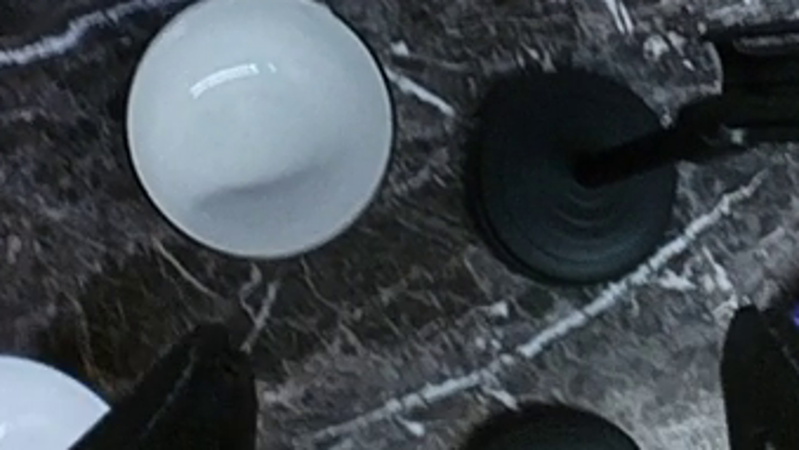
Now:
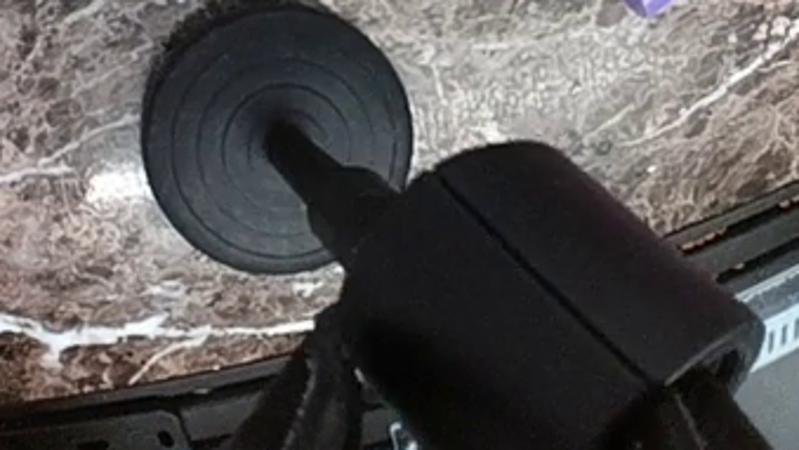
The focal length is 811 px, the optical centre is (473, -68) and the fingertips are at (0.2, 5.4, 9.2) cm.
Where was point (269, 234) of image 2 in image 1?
out of view
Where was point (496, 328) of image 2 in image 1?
out of view
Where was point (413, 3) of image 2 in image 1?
[607, 409]
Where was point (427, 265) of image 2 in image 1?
out of view
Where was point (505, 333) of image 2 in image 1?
out of view
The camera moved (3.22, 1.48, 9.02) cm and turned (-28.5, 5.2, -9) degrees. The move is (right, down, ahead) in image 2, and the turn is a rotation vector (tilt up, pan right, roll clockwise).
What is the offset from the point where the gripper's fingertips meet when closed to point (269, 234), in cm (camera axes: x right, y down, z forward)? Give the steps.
Same point in image 1: out of view, so can't triangulate
Depth by eye ≈ 29.9 cm
Right of the camera ≈ -8.0 cm
Down from the camera ≈ 11.9 cm
From the fingertips = (right, down, depth) - fingertips = (-8.0, 11.9, 29.9) - (0.2, 5.4, 9.2) = (-8.2, 6.5, 20.7) cm
Between the fingers? no
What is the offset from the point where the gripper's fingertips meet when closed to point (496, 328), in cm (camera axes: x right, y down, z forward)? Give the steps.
Same point in image 1: out of view, so can't triangulate
Depth by eye ≈ 7.8 cm
Right of the camera ≈ 0.2 cm
Down from the camera ≈ 4.2 cm
From the fingertips = (right, down, depth) - fingertips = (0.2, 4.2, 7.8) - (0.2, 5.4, 9.2) = (0.0, -1.2, -1.4) cm
Between the fingers? maybe
